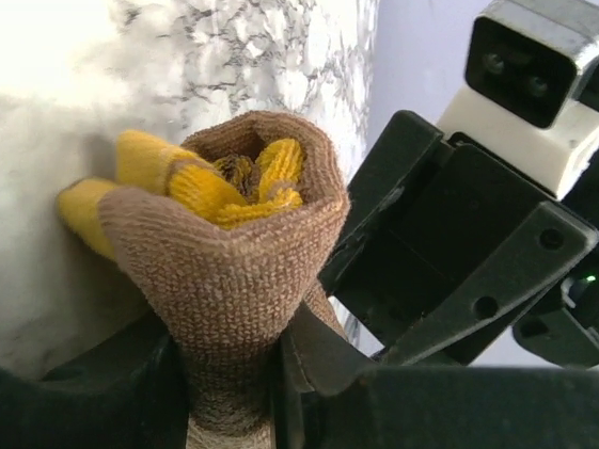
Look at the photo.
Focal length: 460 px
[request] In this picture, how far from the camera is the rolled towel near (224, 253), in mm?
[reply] 81 millimeters.
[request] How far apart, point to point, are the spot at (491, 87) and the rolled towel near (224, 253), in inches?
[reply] 6.0 inches.
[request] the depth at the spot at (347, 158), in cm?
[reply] 54.3 centimeters.
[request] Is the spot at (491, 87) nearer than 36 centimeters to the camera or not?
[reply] Yes.
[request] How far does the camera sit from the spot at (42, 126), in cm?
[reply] 9.8 centimeters.
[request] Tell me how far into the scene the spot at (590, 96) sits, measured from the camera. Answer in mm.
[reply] 172 millimeters.
